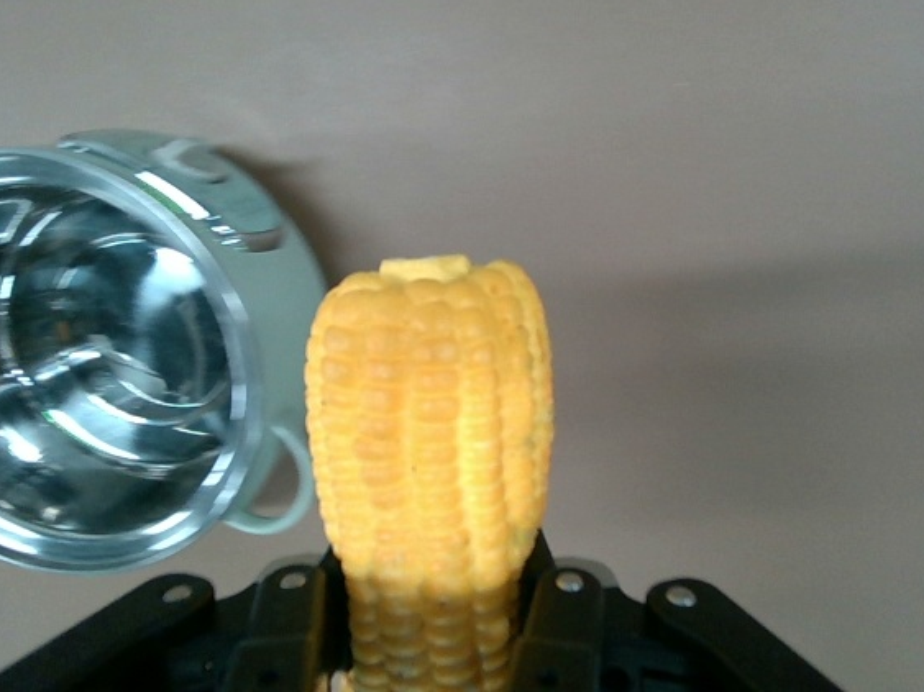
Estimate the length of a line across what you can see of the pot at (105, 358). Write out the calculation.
True span ~ 24.9 cm
Edges: (145, 132), (145, 564)
Span in the image = 564 - 132 = 432 px
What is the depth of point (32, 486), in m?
0.393
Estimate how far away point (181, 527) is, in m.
0.358
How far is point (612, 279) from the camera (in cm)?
43.7
